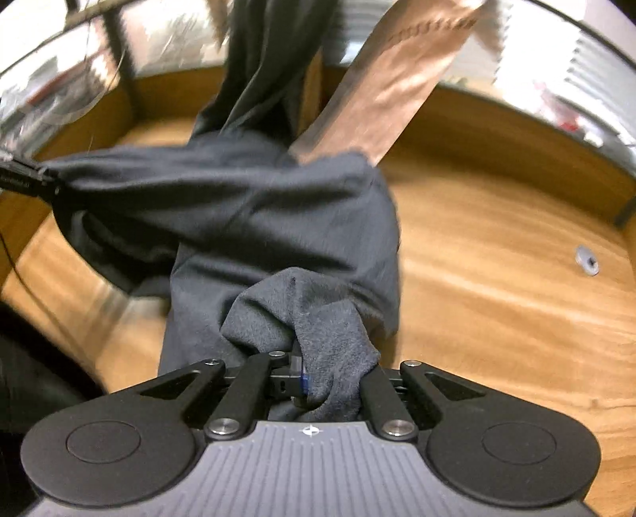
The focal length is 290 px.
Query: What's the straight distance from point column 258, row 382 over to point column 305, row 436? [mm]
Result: 26 mm
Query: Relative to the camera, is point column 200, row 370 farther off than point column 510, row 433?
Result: yes
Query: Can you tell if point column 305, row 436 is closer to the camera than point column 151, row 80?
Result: yes
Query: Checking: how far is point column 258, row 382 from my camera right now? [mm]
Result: 75 mm
